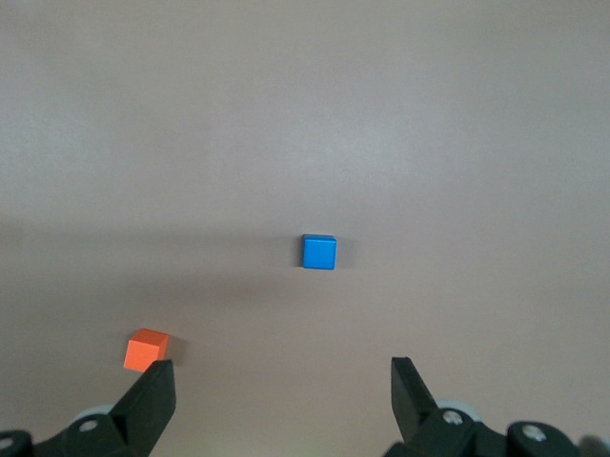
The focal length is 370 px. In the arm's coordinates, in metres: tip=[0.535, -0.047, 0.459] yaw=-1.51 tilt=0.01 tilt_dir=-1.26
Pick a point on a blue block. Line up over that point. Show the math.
Blue block: at (318, 247)
Going straight down, the gripper lands at: (294, 234)
Gap right in the image: about 0.038 m
Gap up in the image: about -0.014 m
Image right, in the arm's axes = (cos(yaw), sin(yaw)) = (cos(-1.51), sin(-1.51)) = (0.061, -0.998)
Image up, in the arm's axes = (-sin(yaw), cos(yaw)) = (0.998, 0.061)
Move = gap right * image right + gap up * image up = 0.038 * (0.061, -0.998) + (-0.014) * (0.998, 0.061) = (-0.012, -0.039) m
Target = tip + move = (0.535, -0.047) + (-0.012, -0.039) = (0.523, -0.086) m
Distance to move = sqrt((-0.012)^2 + (-0.039)^2) = 0.041 m
Lined up to begin with (within 0.02 m)? 0.041 >= 0.02, so no
